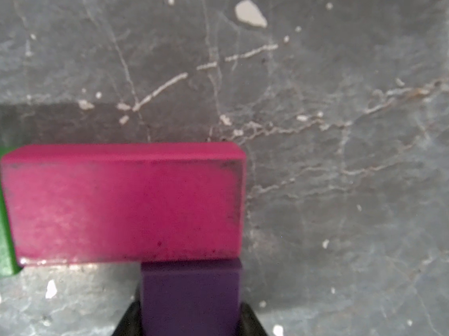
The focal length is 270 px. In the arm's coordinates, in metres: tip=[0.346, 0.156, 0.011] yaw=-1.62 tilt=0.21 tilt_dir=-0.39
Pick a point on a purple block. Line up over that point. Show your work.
Purple block: pixel (189, 291)
Going straight down, the gripper lands at: (194, 314)
Offset right in the image ≈ -0.003 m
Offset up in the image ≈ 0.021 m
Image right, in the arm's axes = (cos(yaw), sin(yaw)) = (cos(-1.62), sin(-1.62)) = (-0.049, -0.999)
Image up, in the arm's axes = (-sin(yaw), cos(yaw)) = (0.999, -0.049)
Move = offset right × image right + offset up × image up = -0.003 × (-0.049, -0.999) + 0.021 × (0.999, -0.049) = (0.021, 0.002) m
Target = tip + move = (0.346, 0.156) + (0.021, 0.002) = (0.367, 0.158) m
Distance to move = √(0.021² + 0.002²) = 0.021 m
Lined up before the move (within 0.02 m)? 0.021 ≥ 0.02, so no
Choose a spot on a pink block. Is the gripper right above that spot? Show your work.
Pink block: pixel (147, 202)
Going straight down, the gripper lands at: (194, 314)
Offset right in the image ≈ -0.014 m
Offset up in the image ≈ 0.047 m
Image right, in the arm's axes = (cos(yaw), sin(yaw)) = (cos(-1.62), sin(-1.62)) = (-0.049, -0.999)
Image up, in the arm's axes = (-sin(yaw), cos(yaw)) = (0.999, -0.049)
Move = offset right × image right + offset up × image up = -0.014 × (-0.049, -0.999) + 0.047 × (0.999, -0.049) = (0.048, 0.012) m
Target = tip + move = (0.346, 0.156) + (0.048, 0.012) = (0.394, 0.168) m
Distance to move = √(0.048² + 0.012²) = 0.049 m
Lined up (within 0.02 m)? 0.049 ≥ 0.02, so no
